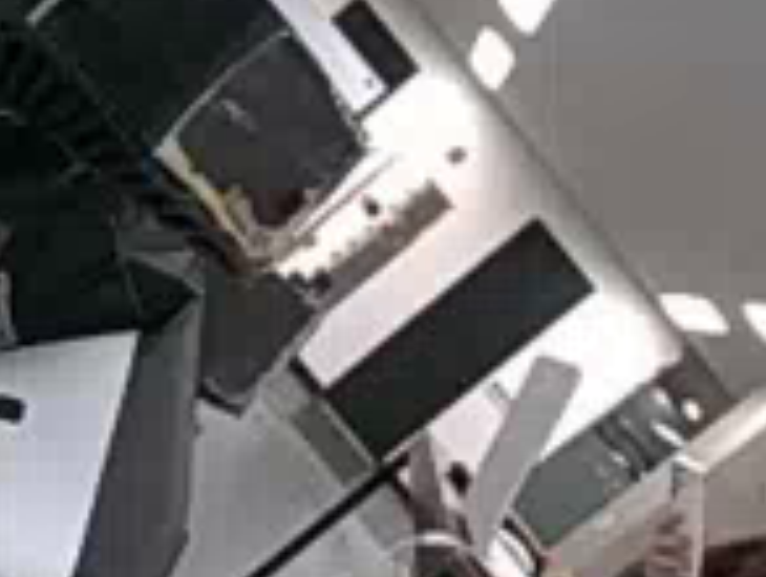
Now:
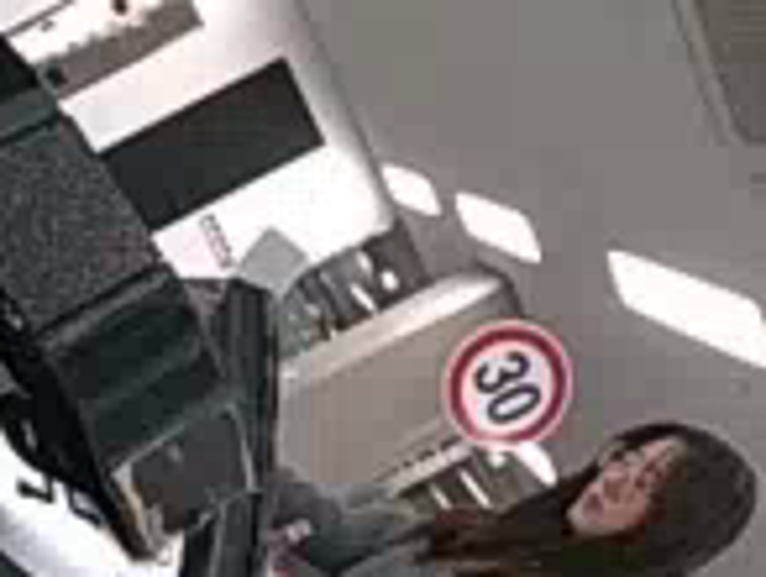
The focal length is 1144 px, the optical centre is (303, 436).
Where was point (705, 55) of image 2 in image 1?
out of view
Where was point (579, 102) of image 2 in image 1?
out of view
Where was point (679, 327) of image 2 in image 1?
out of view
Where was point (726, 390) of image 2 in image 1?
out of view
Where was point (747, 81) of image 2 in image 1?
out of view
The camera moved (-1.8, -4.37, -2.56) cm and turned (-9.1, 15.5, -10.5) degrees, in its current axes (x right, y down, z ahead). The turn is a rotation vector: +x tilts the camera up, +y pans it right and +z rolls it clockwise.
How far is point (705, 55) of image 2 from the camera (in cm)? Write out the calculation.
Match in image 1: out of view, so can't triangulate
Depth by eye ≈ 337.0 cm
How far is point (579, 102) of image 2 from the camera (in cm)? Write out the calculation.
Match in image 1: out of view, so can't triangulate
Depth by eye ≈ 431.3 cm
